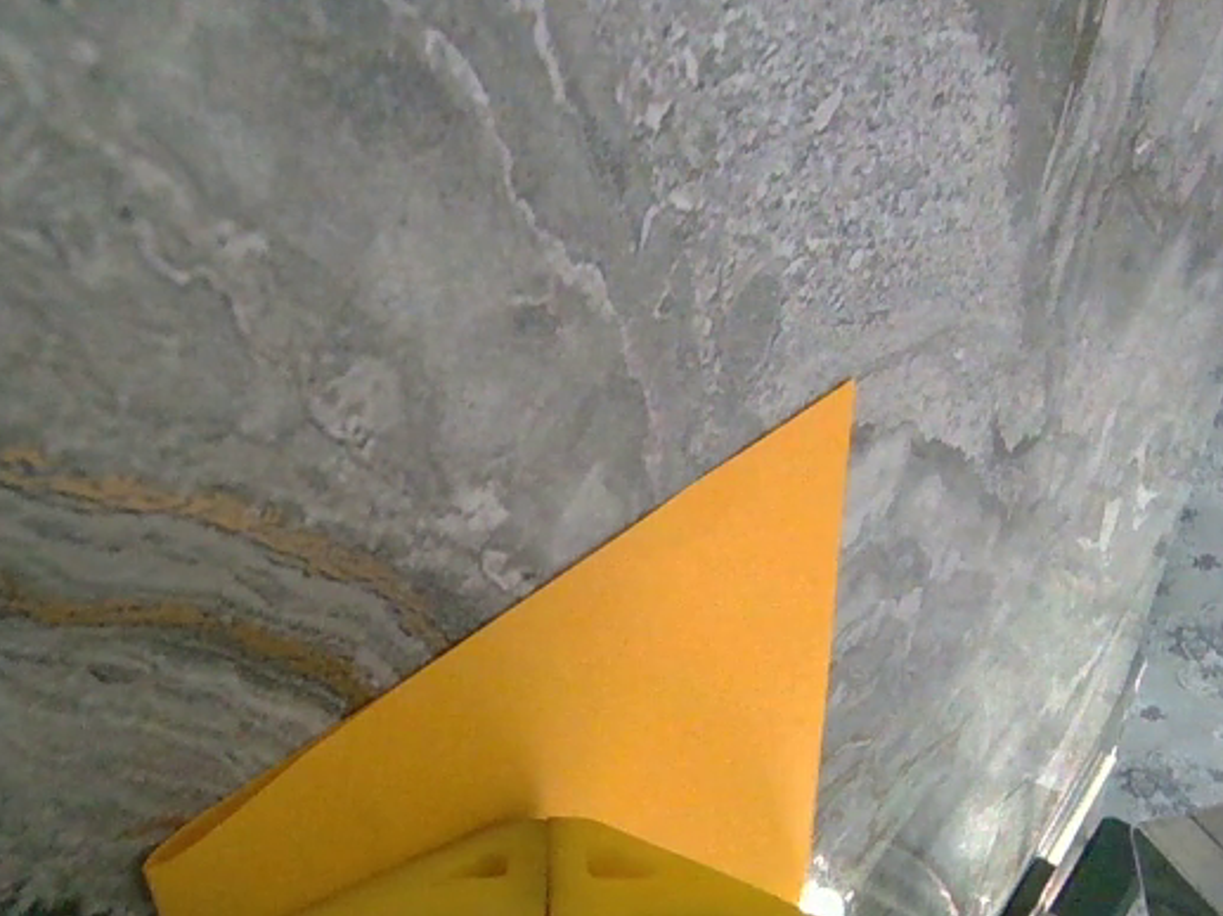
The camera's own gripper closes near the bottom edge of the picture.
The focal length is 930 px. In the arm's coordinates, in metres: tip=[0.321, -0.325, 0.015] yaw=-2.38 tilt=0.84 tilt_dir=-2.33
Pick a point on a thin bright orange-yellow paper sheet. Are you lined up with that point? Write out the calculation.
Thin bright orange-yellow paper sheet: pixel (644, 699)
Where the gripper would land if lowered straight down: (525, 863)
Gap right in the image: about 0.018 m
Gap up in the image: about 0.012 m
Image right, in the arm's axes = (cos(yaw), sin(yaw)) = (cos(-2.38), sin(-2.38)) = (-0.724, -0.690)
Image up, in the arm's axes = (-sin(yaw), cos(yaw)) = (0.690, -0.724)
Move = gap right * image right + gap up * image up = 0.018 * (-0.724, -0.690) + 0.012 * (0.690, -0.724) = (-0.005, -0.021) m
New position = tip + move = (0.321, -0.325) + (-0.005, -0.021) = (0.316, -0.346) m
Distance to move = sqrt((-0.005)^2 + (-0.021)^2) = 0.022 m
Lined up (within 0.02 m)? 0.022 >= 0.02, so no
